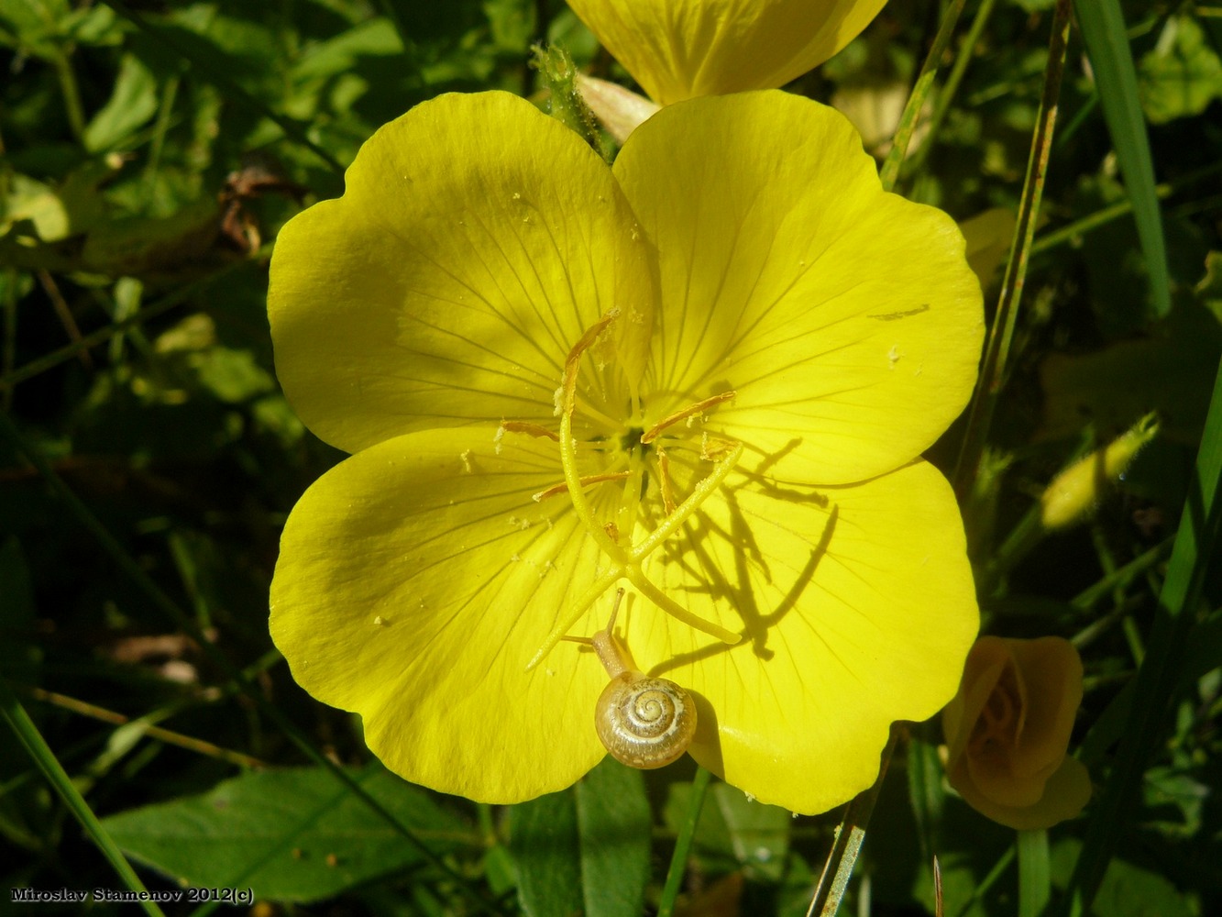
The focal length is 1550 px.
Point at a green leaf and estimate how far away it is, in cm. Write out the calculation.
Location: (286, 833)
Edge pixels: (117, 840), (466, 825)
Apparent size = √((466 - 117)² + (840 - 825)²) = 349 px
Actual size ≈ 3.1 cm
Distance from the camera = focal length · actual size / apparent size = 1550 · 3.1 / 349 = 13.8 cm
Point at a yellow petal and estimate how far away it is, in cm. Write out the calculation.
Location: (802, 286)
Edge pixels: (674, 106), (916, 455)
Apparent size = √((916 - 674)² + (455 - 106)²) = 425 px
Actual size ≈ 3.0 cm
Distance from the camera = focal length · actual size / apparent size = 1550 · 3.0 / 425 = 10.9 cm
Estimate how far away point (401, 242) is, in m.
0.11
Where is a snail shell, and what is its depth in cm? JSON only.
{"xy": [644, 721], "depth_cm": 10.6}
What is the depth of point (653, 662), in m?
0.12
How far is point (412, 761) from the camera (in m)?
0.11
